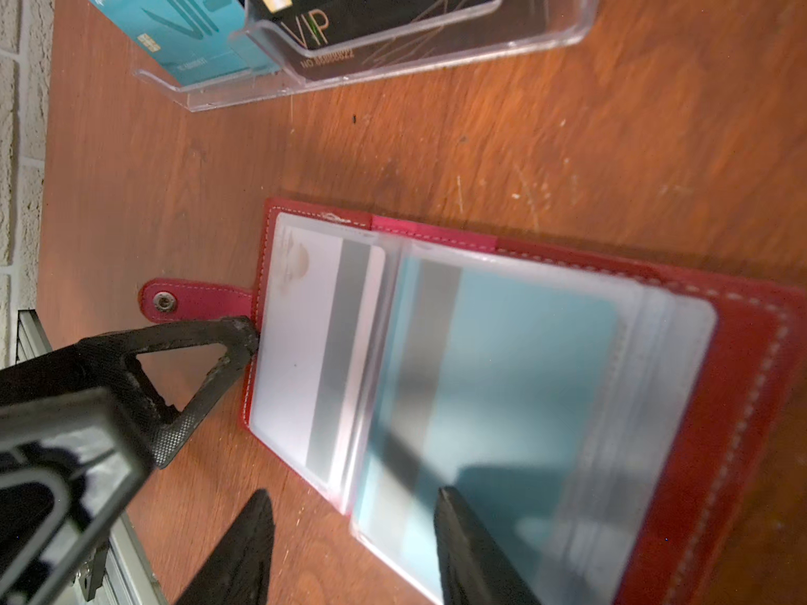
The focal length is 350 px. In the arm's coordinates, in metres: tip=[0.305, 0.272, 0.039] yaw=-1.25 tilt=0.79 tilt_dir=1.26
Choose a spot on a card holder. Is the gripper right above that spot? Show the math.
Card holder: pixel (753, 414)
Where the gripper would land: (394, 475)
Gap right in the picture: about 0.077 m
Gap up in the picture: about 0.030 m
Picture right, in the arm's axes = (cos(yaw), sin(yaw)) = (cos(-1.25), sin(-1.25)) = (0.315, -0.949)
Picture up, in the arm's axes = (-sin(yaw), cos(yaw)) = (0.949, 0.315)
Move = gap right * picture right + gap up * picture up = 0.077 * (0.315, -0.949) + 0.030 * (0.949, 0.315) = (0.053, -0.064) m
New position = tip + move = (0.305, 0.272) + (0.053, -0.064) = (0.358, 0.208) m
Length of the move = sqrt(0.053^2 + (-0.064)^2) = 0.083 m
Lined up (within 0.02 m)? 0.083 >= 0.02, so no
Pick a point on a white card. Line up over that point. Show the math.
White card: pixel (291, 349)
Where the gripper would land: (394, 475)
Gap right in the picture: about -0.051 m
Gap up in the picture: about 0.032 m
Picture right, in the arm's axes = (cos(yaw), sin(yaw)) = (cos(-1.25), sin(-1.25)) = (0.315, -0.949)
Picture up, in the arm's axes = (-sin(yaw), cos(yaw)) = (0.949, 0.315)
Move = gap right * picture right + gap up * picture up = -0.051 * (0.315, -0.949) + 0.032 * (0.949, 0.315) = (0.014, 0.058) m
New position = tip + move = (0.305, 0.272) + (0.014, 0.058) = (0.319, 0.330) m
Length of the move = sqrt(0.014^2 + 0.058^2) = 0.060 m
Lined up before the move (within 0.02 m)? 0.060 >= 0.02, so no
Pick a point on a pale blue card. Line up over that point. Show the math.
Pale blue card: pixel (524, 370)
Where the gripper would land: (394, 475)
Gap right in the picture: about 0.038 m
Gap up in the picture: about 0.035 m
Picture right, in the arm's axes = (cos(yaw), sin(yaw)) = (cos(-1.25), sin(-1.25)) = (0.315, -0.949)
Picture up, in the arm's axes = (-sin(yaw), cos(yaw)) = (0.949, 0.315)
Move = gap right * picture right + gap up * picture up = 0.038 * (0.315, -0.949) + 0.035 * (0.949, 0.315) = (0.045, -0.025) m
New position = tip + move = (0.305, 0.272) + (0.045, -0.025) = (0.350, 0.247) m
Length of the move = sqrt(0.045^2 + (-0.025)^2) = 0.051 m
Lined up before the move (within 0.02 m)? 0.051 >= 0.02, so no
